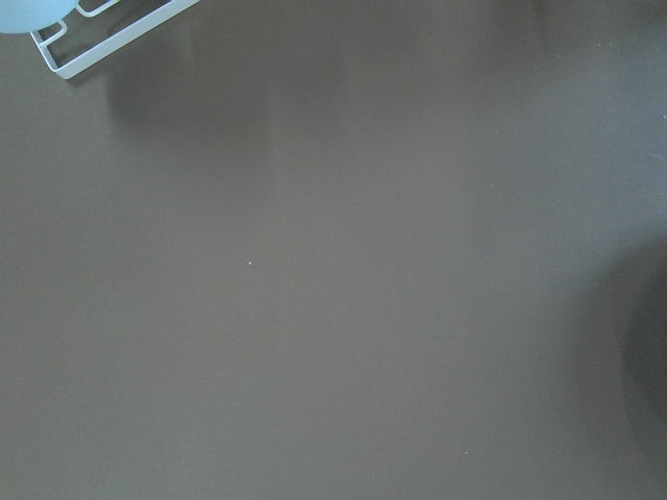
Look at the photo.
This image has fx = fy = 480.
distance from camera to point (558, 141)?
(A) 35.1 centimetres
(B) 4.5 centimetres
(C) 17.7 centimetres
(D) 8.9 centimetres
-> (A)
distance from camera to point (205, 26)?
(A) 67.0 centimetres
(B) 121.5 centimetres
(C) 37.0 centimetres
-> (C)
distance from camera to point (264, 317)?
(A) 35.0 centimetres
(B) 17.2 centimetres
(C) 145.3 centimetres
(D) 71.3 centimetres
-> (A)
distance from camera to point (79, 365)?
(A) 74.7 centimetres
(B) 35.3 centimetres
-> (B)
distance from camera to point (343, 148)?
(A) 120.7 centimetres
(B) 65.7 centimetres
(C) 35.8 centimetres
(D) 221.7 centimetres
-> (C)
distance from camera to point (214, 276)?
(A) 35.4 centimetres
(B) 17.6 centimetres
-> (A)
